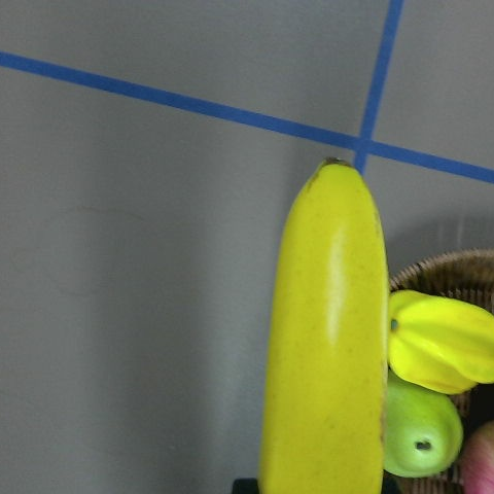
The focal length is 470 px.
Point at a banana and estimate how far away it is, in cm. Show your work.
Pixel: (326, 367)
Edges: (271, 324), (385, 331)
Size in the image = √((385 - 271)² + (331 - 324)²) = 114 px
Real size ≈ 3.6 cm
Depth = focal length × real size / size in the image = 470 × 3.6 / 114 = 14.8 cm
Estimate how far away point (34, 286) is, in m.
0.382
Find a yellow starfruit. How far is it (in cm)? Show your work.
Pixel: (445, 340)
Edges: (445, 392), (448, 297)
Size in the image = √((448 - 445)² + (392 - 297)²) = 95 px
Real size ≈ 6.5 cm
Depth = focal length × real size / size in the image = 470 × 6.5 / 95 = 32.2 cm
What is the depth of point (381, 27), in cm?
35.8
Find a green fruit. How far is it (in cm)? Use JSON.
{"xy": [422, 419], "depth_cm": 31.9}
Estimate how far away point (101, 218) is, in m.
0.376
